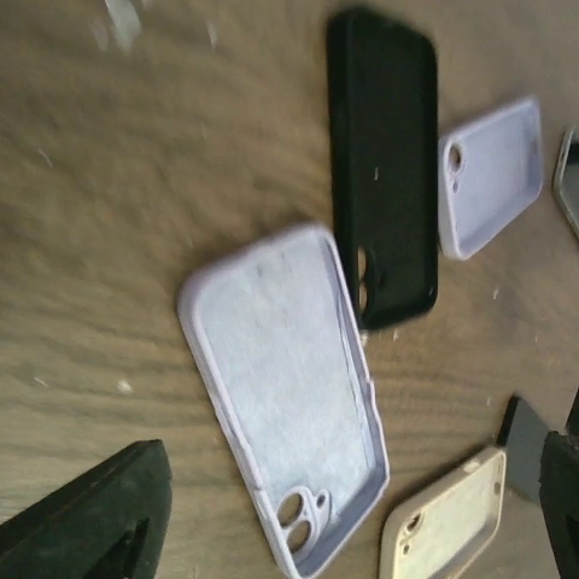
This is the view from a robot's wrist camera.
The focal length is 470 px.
in the frame, does the phone case at (267, 319) sit left or right of the black case at (382, 65)?
=> left
Against the black case at (382, 65), is the phone case at (267, 319) down or up in the picture?
=> down
